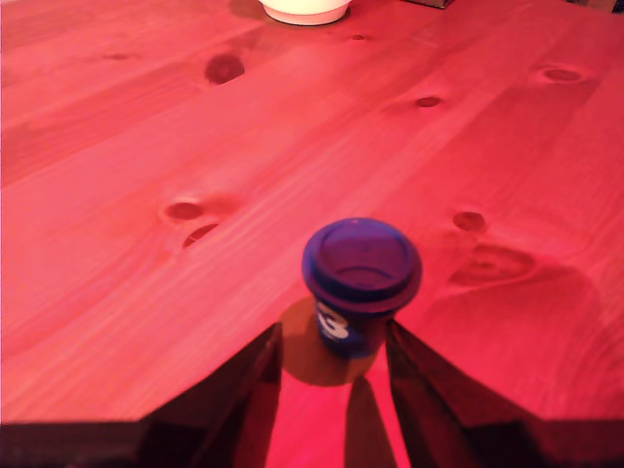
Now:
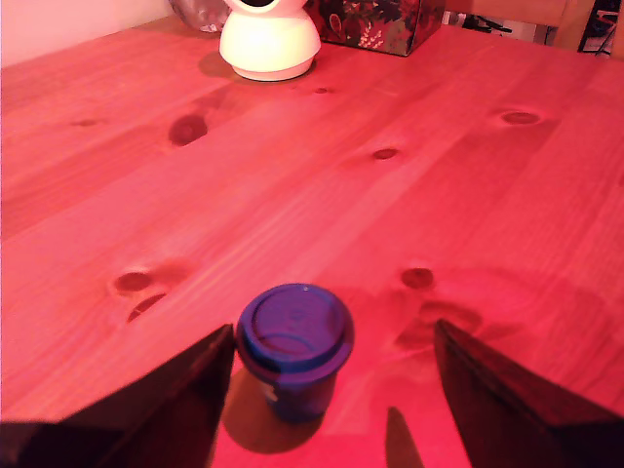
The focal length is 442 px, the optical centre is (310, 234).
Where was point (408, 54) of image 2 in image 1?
[444, 6]
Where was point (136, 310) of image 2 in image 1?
[191, 237]
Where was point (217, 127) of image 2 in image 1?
[255, 67]
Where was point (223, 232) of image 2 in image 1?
[270, 169]
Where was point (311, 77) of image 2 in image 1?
[346, 24]
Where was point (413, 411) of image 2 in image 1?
[473, 342]
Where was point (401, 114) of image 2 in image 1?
[442, 64]
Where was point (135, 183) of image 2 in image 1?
[175, 118]
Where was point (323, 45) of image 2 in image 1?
out of view
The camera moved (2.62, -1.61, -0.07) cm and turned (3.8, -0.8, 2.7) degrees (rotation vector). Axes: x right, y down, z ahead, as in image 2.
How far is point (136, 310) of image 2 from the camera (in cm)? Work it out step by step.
Match in image 1: (191, 237)
Lens distortion: small
Corrected for the turn = (191, 237) rotated by (-3.8, 0.8, -2.7) degrees = (198, 272)
Parallax in x = 198 - 136 = 62 px
Pixels from centre = 198 - 310 = -112 px
Depth = (focal length * move right - pixels from centre * move ahead) / parallax = (442 * 2.62 - (-112) * (-0.07)) / 62 = (1158.04 - 7.84) / 62 = 1150.2 / 62 = 18.6 cm
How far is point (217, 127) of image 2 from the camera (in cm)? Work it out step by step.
Match in image 1: (255, 67)
Lens distortion: small
Corrected for the turn = (255, 67) rotated by (-3.8, 0.8, -2.7) degrees = (255, 103)
Parallax in x = 255 - 217 = 38 px
Pixels from centre = 255 - 310 = -55 px
Depth = (focal length * move right - pixels from centre * move ahead) / parallax = (442 * 2.62 - (-55) * (-0.07)) / 38 = (1158.04 - 3.85) / 38 = 1154.19 / 38 = 30.4 cm
